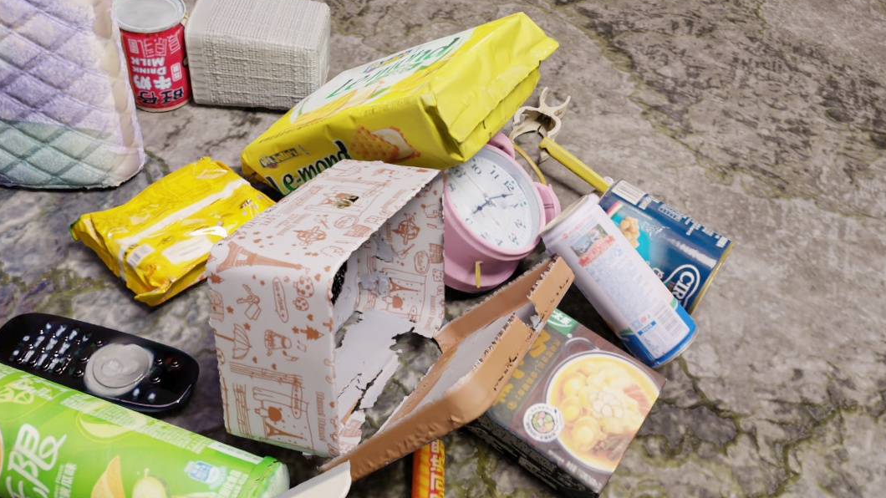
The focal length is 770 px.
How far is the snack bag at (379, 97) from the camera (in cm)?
62.2
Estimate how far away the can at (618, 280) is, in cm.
59.0
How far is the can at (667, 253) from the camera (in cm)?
63.9
